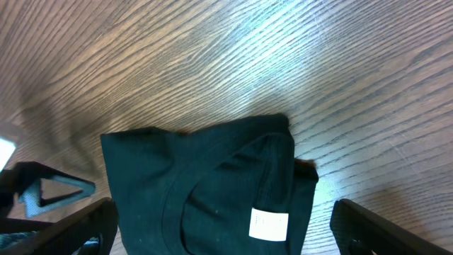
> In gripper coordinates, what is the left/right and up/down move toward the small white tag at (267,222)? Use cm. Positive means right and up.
(4.0, -9.8)
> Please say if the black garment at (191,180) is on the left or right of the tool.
left
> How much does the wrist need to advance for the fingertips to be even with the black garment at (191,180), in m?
0.129
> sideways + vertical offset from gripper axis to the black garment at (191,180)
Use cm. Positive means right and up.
(-3.6, -8.4)
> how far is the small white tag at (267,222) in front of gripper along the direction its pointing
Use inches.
3.3
